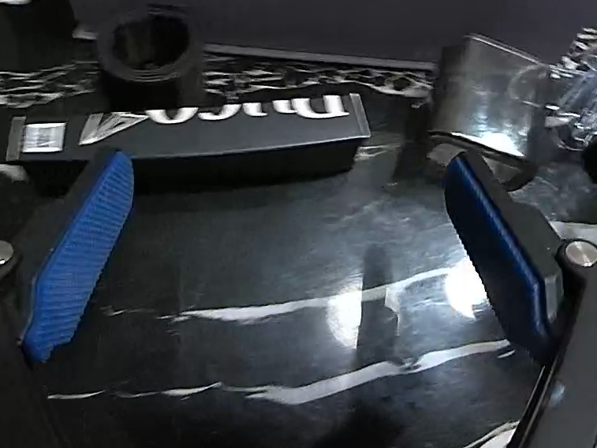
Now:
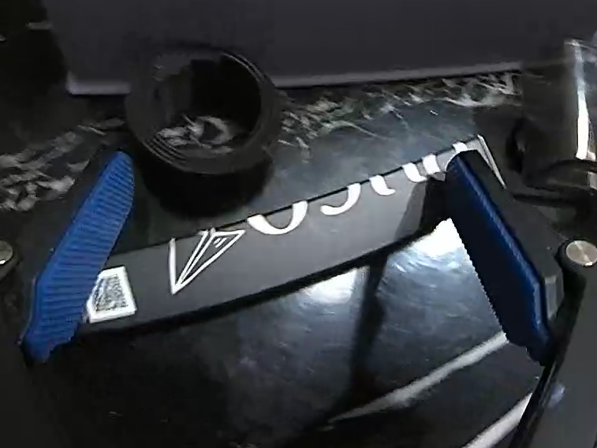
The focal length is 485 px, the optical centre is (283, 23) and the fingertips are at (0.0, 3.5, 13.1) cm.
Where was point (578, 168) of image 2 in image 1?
[449, 142]
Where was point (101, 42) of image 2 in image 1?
[104, 3]
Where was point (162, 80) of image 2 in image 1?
[124, 23]
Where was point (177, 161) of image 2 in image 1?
[120, 73]
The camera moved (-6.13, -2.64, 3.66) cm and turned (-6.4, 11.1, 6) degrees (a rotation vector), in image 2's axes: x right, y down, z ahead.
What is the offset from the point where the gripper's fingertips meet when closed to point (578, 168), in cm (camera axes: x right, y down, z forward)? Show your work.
Match in image 1: (449, 142)
Lens distortion: too large to triangulate
Estimated depth ≈ 12.2 cm
Right of the camera ≈ 8.9 cm
Down from the camera ≈ 4.4 cm
Offset = (right, down, depth) - fingertips = (8.9, 4.4, 12.2) - (0.0, 3.5, 13.1) = (8.9, 0.9, -0.9) cm
Between the fingers? no
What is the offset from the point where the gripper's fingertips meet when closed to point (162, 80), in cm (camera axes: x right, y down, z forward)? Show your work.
Match in image 1: (124, 23)
Lens distortion: small
Without the rotation = (124, 23) rotated by (6.4, -11.1, -6) degrees = (8, -10)
Disparity in x = 8 - 162 = -154 px
Pixels from centre = 8 - 283 = -275 px
Depth = (focal length · move right - pixels from centre · move ahead) / disparity = (485 · (-6.13) - (-275) · 3.66) / (-154) = (-2973.05 - (-1006.5)) / (-154) = -1966.55 / (-154) = 12.8 cm
Right of the camera = (x - centre x) · depth / focal length = (162 - 283) · 12.8 / 485 = -3.2 cm
Down from the camera = (y - centre y) · depth / focal length = (80 - 23) · 12.8 / 485 = 1.5 cm
Offset = (right, down, depth) - fingertips = (-3.2, 1.5, 12.8) - (0.0, 3.5, 13.1) = (-3.2, -2.0, -0.3) cm
Between the fingers? no
